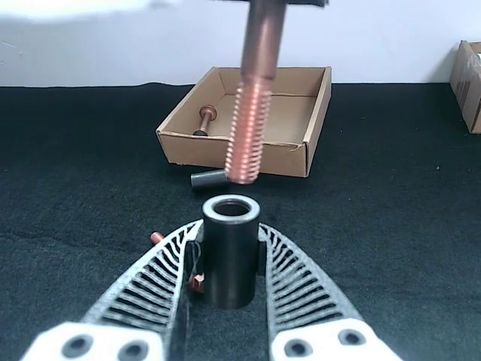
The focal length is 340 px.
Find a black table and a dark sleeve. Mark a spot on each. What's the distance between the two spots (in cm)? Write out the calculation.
Black table: at (390, 226), depth ≈ 26.6 cm
Dark sleeve: at (230, 263), depth ≈ 11.6 cm
Offset across the image ≈ 11.7 cm
Depth offset = 26.6 - 11.6 = 15.0 cm
Total distance = √(offset across the image² + depth offset²) = √(11.7² + 15.0²) = 19.0 cm
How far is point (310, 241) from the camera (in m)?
0.266
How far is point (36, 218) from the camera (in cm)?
33.4
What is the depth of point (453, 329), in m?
0.200
